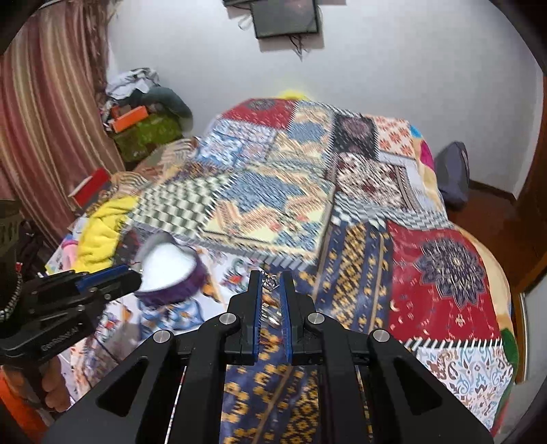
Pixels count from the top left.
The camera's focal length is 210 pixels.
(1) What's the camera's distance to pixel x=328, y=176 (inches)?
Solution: Roughly 19.2 in from the viewpoint.
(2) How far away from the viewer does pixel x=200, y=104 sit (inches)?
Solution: Approximately 56.4 in.
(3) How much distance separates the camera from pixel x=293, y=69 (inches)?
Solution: The camera is 42.1 in from pixel x=293, y=69.
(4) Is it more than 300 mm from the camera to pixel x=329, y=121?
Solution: Yes.
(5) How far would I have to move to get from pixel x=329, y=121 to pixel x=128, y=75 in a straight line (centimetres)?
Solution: Roughly 160.8 cm in a straight line.
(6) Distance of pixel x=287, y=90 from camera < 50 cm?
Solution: No.
